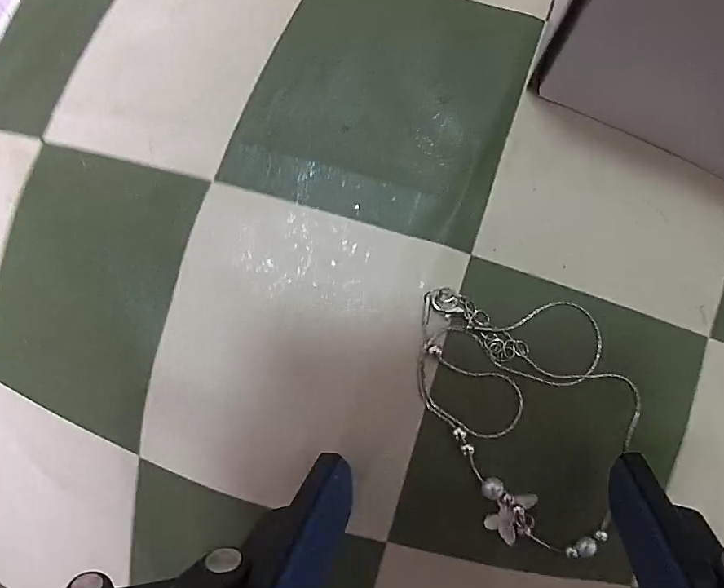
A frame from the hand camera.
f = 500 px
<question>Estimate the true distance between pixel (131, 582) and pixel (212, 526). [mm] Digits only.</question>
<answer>39</answer>
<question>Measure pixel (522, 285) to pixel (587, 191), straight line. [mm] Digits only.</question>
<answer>32</answer>
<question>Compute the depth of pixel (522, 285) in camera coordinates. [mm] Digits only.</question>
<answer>121</answer>
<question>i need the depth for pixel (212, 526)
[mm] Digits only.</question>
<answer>122</answer>
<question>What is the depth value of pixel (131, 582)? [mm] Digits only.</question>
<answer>123</answer>
